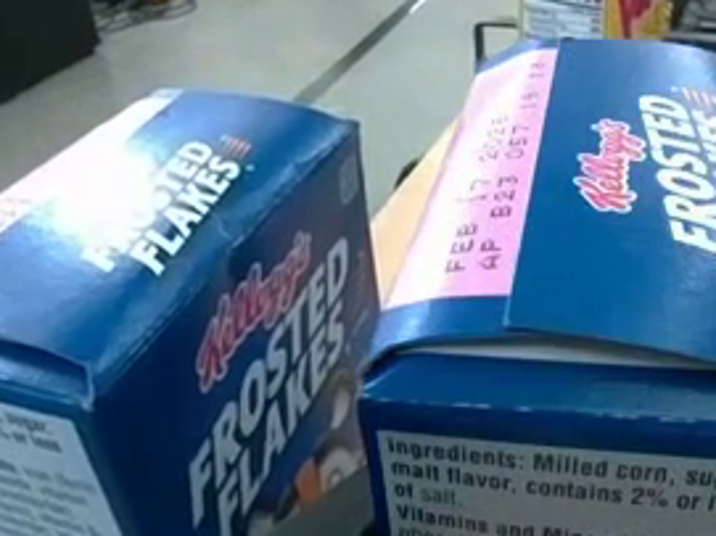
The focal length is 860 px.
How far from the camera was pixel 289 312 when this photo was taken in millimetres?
138

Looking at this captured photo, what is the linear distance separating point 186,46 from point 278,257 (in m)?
3.72

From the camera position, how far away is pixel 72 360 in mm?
101

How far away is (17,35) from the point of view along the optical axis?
327.9 cm

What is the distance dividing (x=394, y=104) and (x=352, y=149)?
293.3 centimetres

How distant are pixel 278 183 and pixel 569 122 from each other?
0.05m

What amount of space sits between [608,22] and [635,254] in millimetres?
281

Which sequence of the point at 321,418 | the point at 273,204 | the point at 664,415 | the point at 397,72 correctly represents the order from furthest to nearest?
the point at 397,72
the point at 321,418
the point at 273,204
the point at 664,415

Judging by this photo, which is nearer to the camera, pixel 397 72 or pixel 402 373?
pixel 402 373

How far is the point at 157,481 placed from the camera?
0.367 feet

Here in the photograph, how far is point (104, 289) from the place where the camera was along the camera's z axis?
0.11m

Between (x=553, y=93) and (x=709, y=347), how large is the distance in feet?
0.14

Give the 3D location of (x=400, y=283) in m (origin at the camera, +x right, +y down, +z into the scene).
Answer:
(0.004, 0.002, 0.083)

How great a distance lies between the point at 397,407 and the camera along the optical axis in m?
0.07

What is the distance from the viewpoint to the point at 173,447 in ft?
0.38

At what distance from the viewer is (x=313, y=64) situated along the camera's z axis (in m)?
3.42

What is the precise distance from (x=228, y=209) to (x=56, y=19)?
11.709 feet

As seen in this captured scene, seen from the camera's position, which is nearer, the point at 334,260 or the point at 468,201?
the point at 468,201

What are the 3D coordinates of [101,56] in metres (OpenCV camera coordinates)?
(-0.984, -0.821, 3.661)

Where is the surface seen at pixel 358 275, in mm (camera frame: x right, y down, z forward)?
(0, 2, 158)

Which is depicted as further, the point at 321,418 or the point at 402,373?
the point at 321,418

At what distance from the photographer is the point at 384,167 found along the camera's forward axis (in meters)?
2.63

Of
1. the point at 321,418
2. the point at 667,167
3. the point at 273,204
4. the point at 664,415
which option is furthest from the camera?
the point at 321,418
